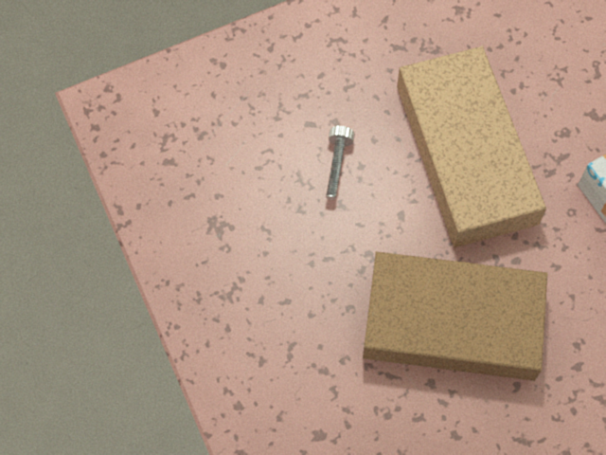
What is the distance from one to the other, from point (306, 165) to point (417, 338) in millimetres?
123

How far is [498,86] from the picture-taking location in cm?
63.4

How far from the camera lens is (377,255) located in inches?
23.61

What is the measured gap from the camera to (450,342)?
1.907 ft

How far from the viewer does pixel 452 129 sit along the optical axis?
624 millimetres

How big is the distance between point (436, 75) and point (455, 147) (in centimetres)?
4.5

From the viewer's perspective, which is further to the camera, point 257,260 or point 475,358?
point 257,260

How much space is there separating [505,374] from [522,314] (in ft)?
0.108

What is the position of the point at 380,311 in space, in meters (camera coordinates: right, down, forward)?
(0.039, 0.043, 0.588)

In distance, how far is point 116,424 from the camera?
1.371 m

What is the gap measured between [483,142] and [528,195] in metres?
0.038

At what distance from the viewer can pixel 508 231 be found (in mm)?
624

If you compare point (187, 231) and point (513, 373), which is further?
point (187, 231)

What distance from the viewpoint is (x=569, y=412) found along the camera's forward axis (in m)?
0.589

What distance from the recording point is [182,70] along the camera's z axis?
26.31 inches

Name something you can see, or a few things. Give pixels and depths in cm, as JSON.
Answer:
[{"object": "box", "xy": [470, 147], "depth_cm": 62.0}]

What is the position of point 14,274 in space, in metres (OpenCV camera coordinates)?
(-0.362, 0.059, 1.445)
